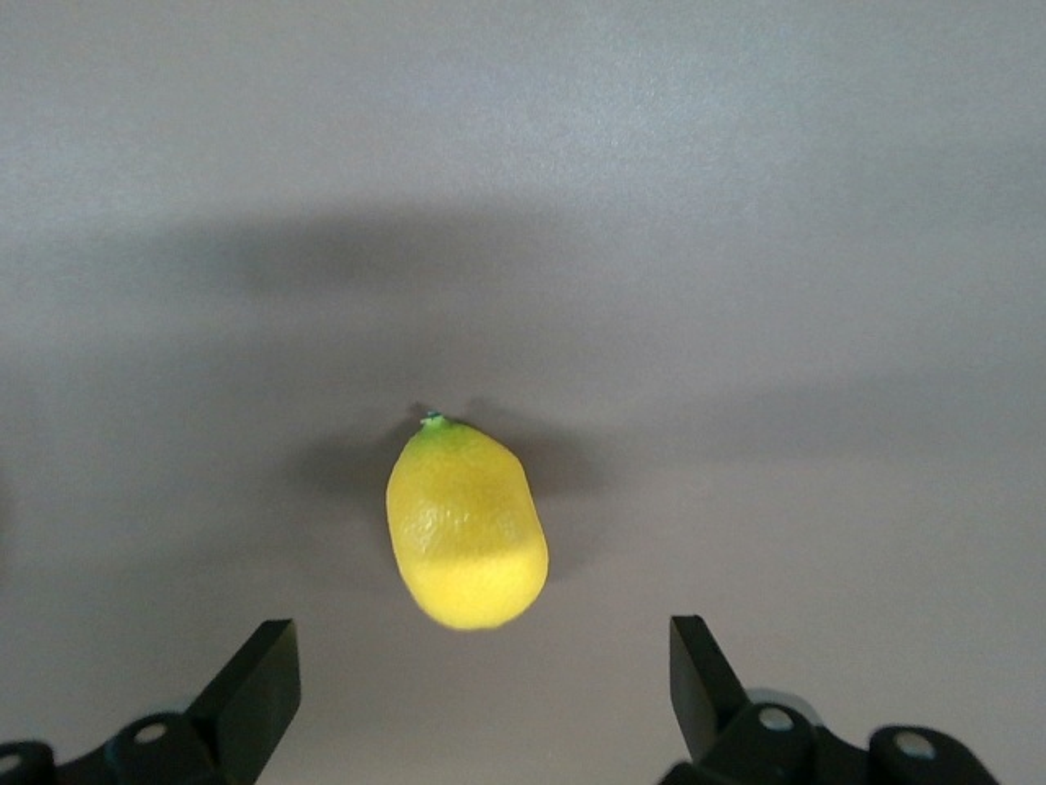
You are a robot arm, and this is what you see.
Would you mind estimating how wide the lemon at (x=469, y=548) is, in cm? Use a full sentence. A gripper closing on the lemon at (x=469, y=548) needs an opening of about 5.6 centimetres.
